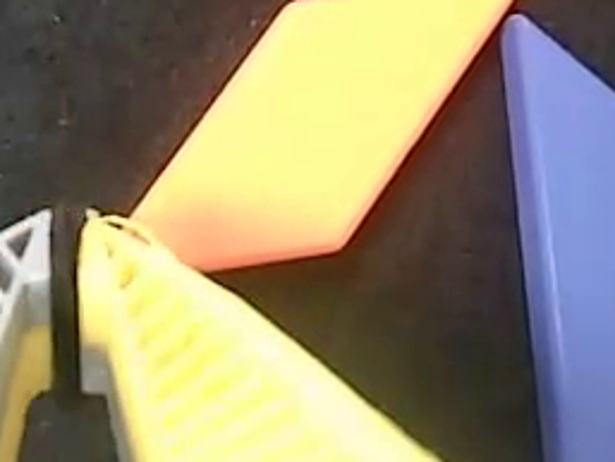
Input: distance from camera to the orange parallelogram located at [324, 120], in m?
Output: 0.148 m, roughly.
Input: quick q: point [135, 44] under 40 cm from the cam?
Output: Yep
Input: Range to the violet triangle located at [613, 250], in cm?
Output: Roughly 15.3 cm from the viewpoint.
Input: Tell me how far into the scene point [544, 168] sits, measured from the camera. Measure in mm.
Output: Estimated at 153 mm.
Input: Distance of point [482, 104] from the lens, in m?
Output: About 0.161 m from the camera.
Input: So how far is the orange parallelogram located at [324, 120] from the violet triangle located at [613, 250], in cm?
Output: About 4.1 cm, straight-line.
